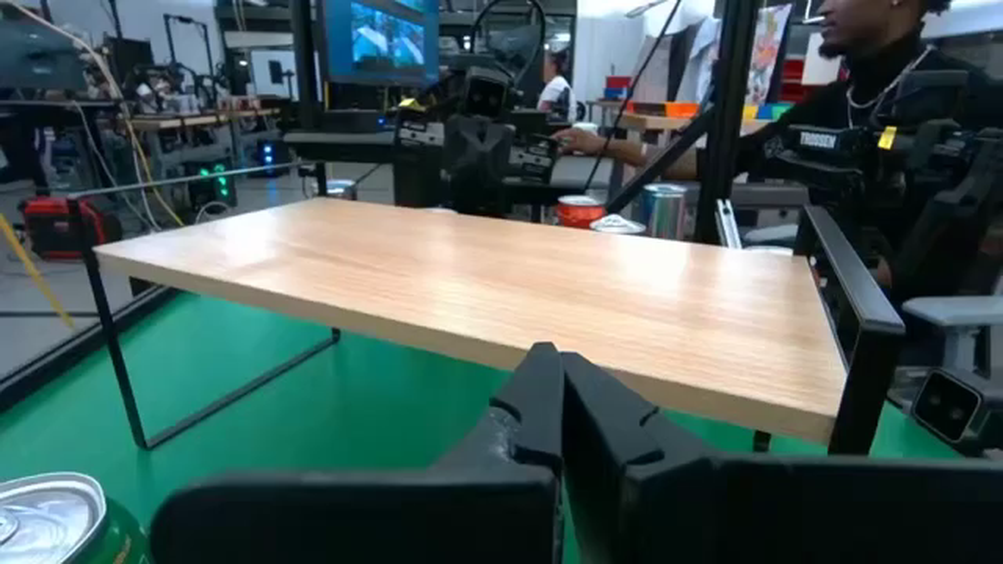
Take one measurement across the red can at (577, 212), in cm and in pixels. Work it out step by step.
True size: about 5.6 cm
Edges: (557, 212), (604, 212)
Size in pixels = 604 - 557 = 47 px
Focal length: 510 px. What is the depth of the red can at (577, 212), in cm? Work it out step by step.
Depth = focal length * true size / size in pixels = 510 * 5.6 / 47 = 60.8 cm
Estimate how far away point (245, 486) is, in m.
0.04
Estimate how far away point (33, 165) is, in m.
3.41
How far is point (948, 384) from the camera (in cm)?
39.9
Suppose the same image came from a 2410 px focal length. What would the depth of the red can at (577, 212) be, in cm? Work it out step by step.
Depth = focal length * true size / size in pixels = 2410 * 5.6 / 47 = 287.1 cm
